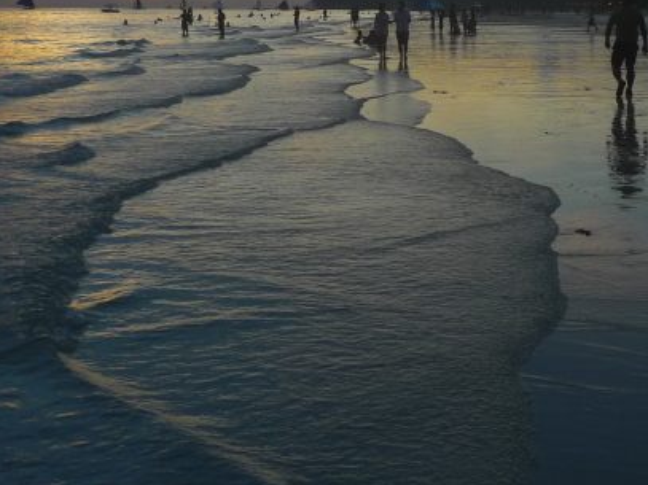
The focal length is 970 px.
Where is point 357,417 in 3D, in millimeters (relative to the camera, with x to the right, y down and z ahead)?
(169, 797, 4646)

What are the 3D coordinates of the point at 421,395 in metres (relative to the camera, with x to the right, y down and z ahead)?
(0.48, 0.74, 4.84)

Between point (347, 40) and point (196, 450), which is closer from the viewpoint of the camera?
point (196, 450)

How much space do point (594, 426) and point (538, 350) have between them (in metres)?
1.01

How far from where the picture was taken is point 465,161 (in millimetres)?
11770

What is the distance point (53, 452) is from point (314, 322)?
6.16 ft

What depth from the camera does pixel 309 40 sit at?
66223 mm

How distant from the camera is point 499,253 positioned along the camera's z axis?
7334mm

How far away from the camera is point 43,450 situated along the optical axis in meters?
4.70

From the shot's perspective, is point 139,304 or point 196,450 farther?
point 139,304

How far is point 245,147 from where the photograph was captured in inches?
563

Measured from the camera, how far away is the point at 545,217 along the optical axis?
8432 mm

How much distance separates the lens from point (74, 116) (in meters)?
20.2

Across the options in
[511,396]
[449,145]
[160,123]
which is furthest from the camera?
[160,123]

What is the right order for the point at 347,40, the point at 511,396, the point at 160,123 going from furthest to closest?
the point at 347,40, the point at 160,123, the point at 511,396

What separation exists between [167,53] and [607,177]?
4587cm

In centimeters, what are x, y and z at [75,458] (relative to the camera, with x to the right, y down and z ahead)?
(-105, 92, 458)

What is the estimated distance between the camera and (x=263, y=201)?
33.2ft

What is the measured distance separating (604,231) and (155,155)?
7959 mm

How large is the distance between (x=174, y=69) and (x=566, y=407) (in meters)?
34.8

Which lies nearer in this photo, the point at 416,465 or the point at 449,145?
the point at 416,465

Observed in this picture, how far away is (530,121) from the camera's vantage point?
15379 millimetres

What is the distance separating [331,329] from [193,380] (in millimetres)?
954
